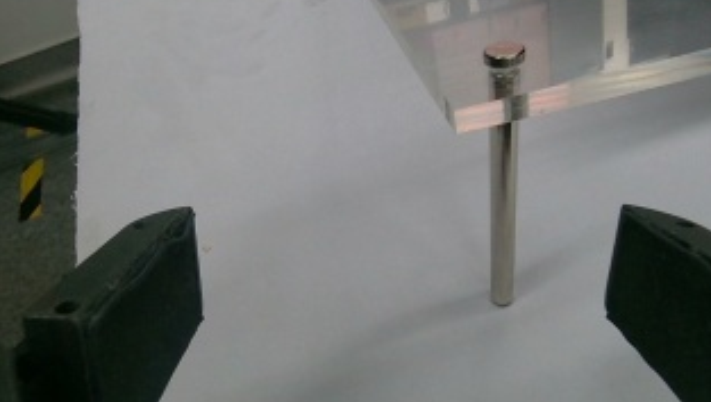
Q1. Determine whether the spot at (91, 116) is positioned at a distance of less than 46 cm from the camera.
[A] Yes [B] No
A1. A

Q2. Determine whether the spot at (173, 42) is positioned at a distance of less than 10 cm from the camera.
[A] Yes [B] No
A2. B

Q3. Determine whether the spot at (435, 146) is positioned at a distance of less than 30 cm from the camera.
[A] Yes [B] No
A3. A

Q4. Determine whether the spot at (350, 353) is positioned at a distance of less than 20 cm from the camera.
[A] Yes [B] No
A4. A

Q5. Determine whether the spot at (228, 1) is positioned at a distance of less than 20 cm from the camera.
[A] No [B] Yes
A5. A

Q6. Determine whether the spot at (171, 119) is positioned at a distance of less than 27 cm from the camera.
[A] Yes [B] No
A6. A

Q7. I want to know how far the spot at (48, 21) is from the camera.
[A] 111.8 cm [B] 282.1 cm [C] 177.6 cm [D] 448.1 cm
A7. A

